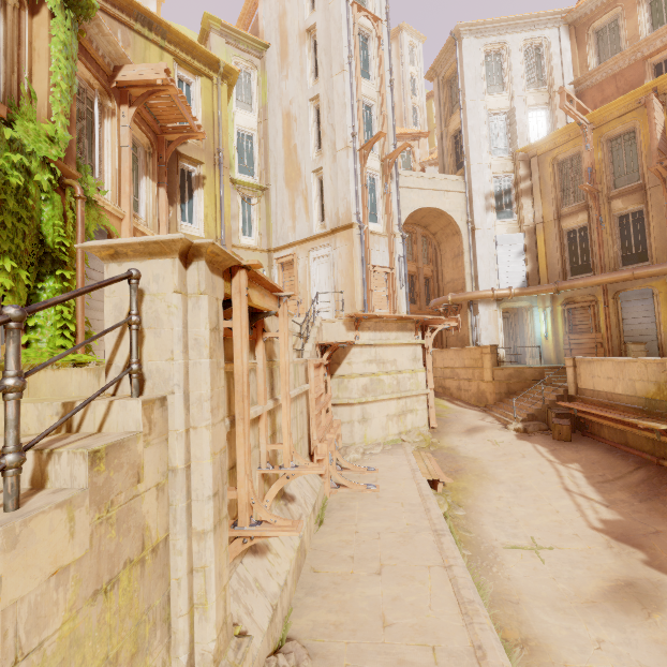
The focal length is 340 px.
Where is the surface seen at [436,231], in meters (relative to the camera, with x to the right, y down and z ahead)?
(6.62, -6.53, 22.02)

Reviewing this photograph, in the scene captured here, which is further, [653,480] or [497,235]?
[497,235]

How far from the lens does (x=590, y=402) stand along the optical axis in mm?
12394

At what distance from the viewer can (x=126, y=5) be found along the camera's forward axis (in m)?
12.3

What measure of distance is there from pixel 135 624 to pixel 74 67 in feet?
37.2

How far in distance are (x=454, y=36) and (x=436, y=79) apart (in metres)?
2.67

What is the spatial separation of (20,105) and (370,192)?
13.9 m

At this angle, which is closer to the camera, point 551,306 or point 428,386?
point 428,386

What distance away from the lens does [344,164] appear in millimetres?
16623

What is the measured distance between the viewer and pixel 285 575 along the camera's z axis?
482 cm

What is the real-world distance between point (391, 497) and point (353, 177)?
1409 centimetres

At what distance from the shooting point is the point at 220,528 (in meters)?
2.95

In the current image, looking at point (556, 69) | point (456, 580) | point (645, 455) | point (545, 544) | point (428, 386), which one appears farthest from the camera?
point (556, 69)

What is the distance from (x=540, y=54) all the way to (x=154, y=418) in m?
28.5

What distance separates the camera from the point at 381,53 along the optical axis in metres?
18.1

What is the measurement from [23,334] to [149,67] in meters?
8.46

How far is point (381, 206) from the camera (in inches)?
706

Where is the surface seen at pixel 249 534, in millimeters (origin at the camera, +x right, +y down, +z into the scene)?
(-796, 1907, 3228)

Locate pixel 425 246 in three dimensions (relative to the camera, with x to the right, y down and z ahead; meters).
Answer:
(8.51, -8.08, 31.92)

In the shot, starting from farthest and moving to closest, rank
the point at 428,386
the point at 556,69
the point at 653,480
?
1. the point at 556,69
2. the point at 428,386
3. the point at 653,480

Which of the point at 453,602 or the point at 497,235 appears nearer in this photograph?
the point at 453,602

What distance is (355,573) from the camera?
18.4 feet

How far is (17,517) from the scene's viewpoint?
1583 millimetres
